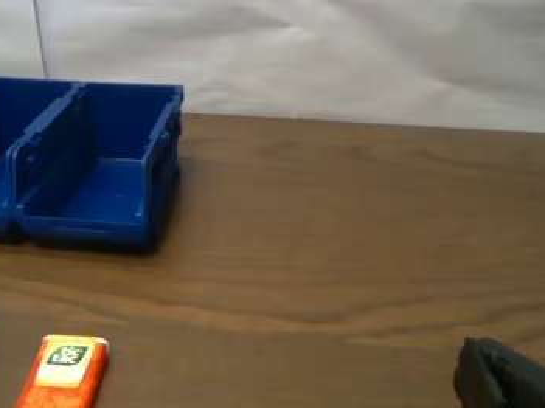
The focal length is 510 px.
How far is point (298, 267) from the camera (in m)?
0.383
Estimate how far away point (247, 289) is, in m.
0.361
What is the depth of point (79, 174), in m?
0.466
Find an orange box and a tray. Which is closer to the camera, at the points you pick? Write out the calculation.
Orange box: at (59, 391), depth ≈ 26.4 cm
Tray: at (90, 228), depth ≈ 37.1 cm
Depths: 26.4 < 37.1
Answer: orange box
